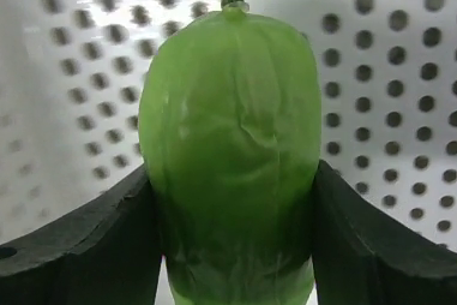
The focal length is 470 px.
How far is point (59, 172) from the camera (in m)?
0.193
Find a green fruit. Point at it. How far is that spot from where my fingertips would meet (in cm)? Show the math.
Where the fingertips would meet: at (236, 169), depth: about 14.9 cm
Green fruit: at (229, 115), depth: about 10.1 cm
Forward = object depth - fingertip depth = 10.1 - 14.9 = -4.8 cm
Right of the fingertips: about 0.0 cm
Down from the fingertips: about -1.7 cm
Total distance = sqrt(forward^2 + right^2 + down^2) = sqrt((-4.8)^2 + 0.0^2 + (-1.7)^2) = 5.1 cm
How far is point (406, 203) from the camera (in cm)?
18.2
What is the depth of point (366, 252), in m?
0.076
